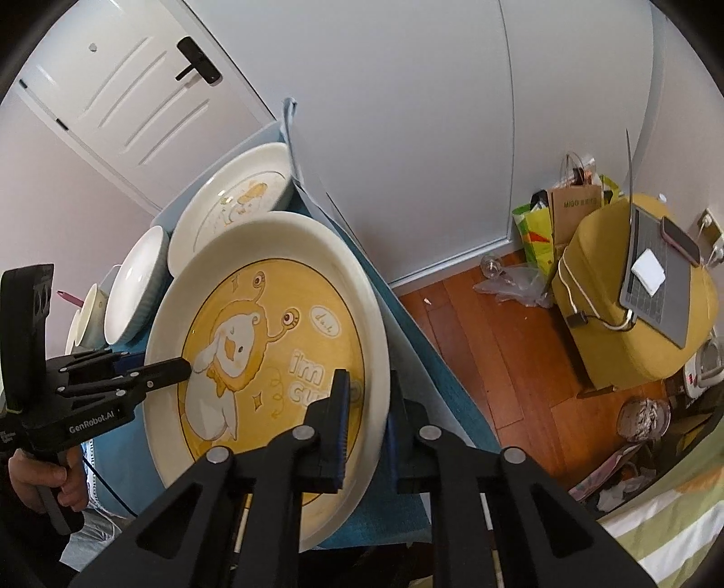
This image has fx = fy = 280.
[request] distance from the spot at (286, 237) to the white duck @ (235, 199)? Give it in inches.
[reply] ~6.3 inches
[request] Verify: the white ribbed bowl @ (131, 290) has smaller depth from the camera than the wooden floor @ (489, 344).
[reply] Yes.
[request] Looking from the camera, how much further away is the white duck @ (235, 199) than the spot at (245, 296)? Give it in inches.
[reply] Depth difference is 3.5 inches.
[request] Between the spot at (286, 237) and the spot at (563, 311), which is further from where the shot was taken?
[reply] Probably the spot at (563, 311).
[request] Identify whichever of the spot at (241, 253) and the spot at (386, 153) lies farther from the camera.
[reply] The spot at (386, 153) is further.
